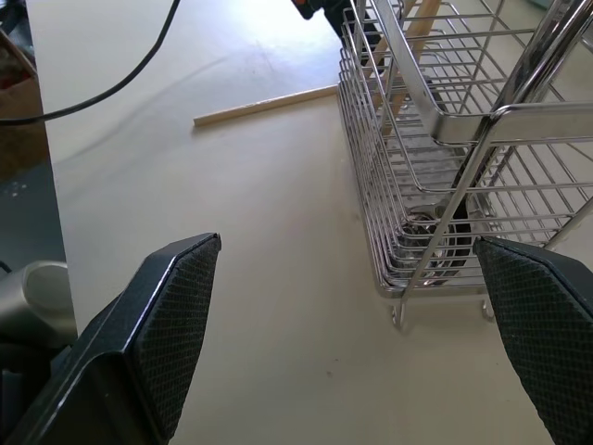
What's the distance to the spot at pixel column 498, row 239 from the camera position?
It's 3.8 inches away.

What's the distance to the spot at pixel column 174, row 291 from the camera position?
It's 2.8 inches away.

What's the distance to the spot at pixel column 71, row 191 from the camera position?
It's 11.5 inches away.

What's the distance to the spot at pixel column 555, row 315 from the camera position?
It's 2.7 inches away.

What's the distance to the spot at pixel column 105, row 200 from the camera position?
It's 11.2 inches away.

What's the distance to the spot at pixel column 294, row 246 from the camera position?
It's 9.9 inches away.

